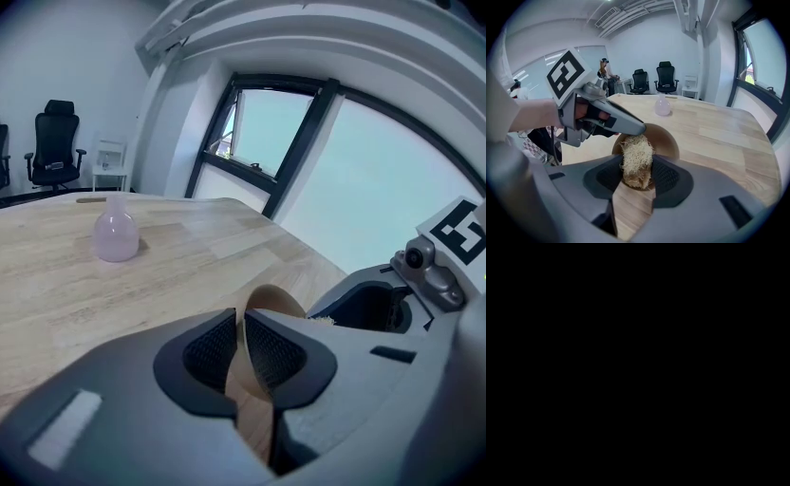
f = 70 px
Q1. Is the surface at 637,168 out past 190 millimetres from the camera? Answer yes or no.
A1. No

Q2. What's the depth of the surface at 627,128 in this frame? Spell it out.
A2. One hundred thirteen millimetres

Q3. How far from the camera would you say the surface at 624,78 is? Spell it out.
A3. Two thousand five hundred ninety-five millimetres

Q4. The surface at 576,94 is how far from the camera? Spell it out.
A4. Sixty-seven millimetres

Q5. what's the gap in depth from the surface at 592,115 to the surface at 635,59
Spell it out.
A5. One thousand nine hundred fifty-three millimetres

